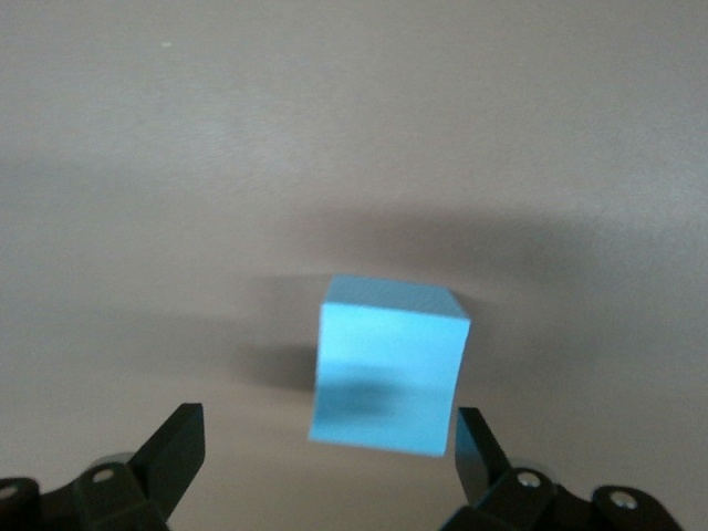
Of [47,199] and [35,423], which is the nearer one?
[47,199]

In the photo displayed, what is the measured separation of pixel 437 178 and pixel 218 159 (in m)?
0.109

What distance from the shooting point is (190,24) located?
0.662 ft

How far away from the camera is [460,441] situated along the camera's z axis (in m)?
0.145

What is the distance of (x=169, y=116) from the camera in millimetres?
209

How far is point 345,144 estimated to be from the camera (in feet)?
0.689

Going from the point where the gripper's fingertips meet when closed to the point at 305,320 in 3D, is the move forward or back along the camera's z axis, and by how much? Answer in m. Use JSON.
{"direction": "forward", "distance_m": 0.061}

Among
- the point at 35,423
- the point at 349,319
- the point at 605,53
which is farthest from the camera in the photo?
the point at 35,423

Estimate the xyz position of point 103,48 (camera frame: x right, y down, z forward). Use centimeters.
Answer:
(-12.2, -10.7, 20.4)

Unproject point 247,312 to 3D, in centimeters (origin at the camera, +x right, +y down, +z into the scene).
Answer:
(-5.8, 2.2, 22.5)

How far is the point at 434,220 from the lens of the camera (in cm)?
21.5

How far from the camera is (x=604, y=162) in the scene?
209mm

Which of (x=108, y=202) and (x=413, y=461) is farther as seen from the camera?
(x=413, y=461)

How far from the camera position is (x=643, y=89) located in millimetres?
203

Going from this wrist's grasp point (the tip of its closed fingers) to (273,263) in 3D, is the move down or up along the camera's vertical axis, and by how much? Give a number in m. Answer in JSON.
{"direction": "up", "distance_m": 0.066}

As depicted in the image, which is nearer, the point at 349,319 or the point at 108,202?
the point at 349,319

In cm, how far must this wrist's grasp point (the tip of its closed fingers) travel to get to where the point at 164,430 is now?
6.1

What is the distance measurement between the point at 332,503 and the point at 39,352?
182mm

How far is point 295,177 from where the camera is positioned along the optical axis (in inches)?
8.38

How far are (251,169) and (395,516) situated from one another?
20.6 cm

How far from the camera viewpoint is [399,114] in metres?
0.207

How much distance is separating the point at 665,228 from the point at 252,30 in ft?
0.739

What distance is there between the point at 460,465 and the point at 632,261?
0.146m

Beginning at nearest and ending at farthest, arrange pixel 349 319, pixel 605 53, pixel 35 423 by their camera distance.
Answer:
pixel 349 319
pixel 605 53
pixel 35 423

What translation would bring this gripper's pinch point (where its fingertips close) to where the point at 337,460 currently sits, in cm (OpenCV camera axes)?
(-0.1, 4.4, 7.3)

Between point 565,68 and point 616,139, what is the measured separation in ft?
0.141

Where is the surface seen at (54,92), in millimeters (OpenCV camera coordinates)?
(-148, -87, 208)
